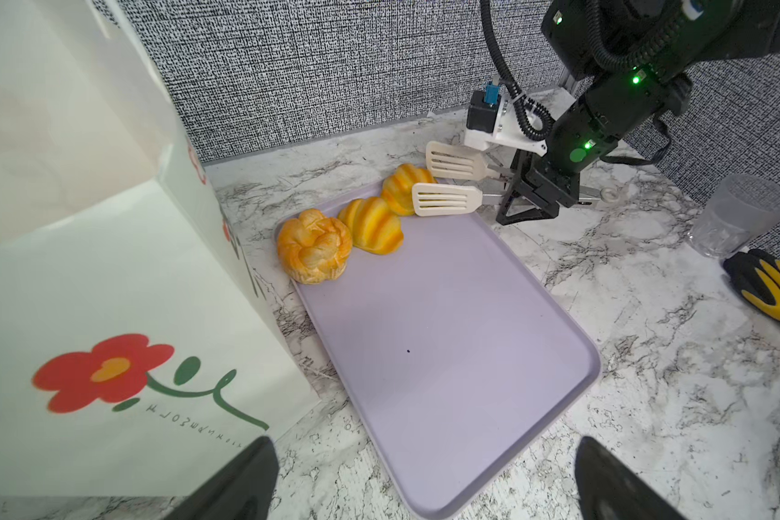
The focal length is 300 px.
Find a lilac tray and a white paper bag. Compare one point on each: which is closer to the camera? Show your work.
Lilac tray: at (445, 355), depth ≈ 34.3 cm
White paper bag: at (91, 284), depth ≈ 9.4 cm
Compare the depths: 9.4 < 34.3
Closer to the camera: white paper bag
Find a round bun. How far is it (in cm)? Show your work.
Pixel: (313, 246)
Edge pixels: (277, 236), (347, 259)
Apparent size = √((347 - 277)² + (259 - 236)²) = 74 px
Actual size ≈ 8.4 cm
Distance from the camera = focal length × actual size / apparent size = 300 × 8.4 / 74 = 34.1 cm
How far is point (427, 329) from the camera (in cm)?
35.5
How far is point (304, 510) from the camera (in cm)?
26.5
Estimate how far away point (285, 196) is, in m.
0.436
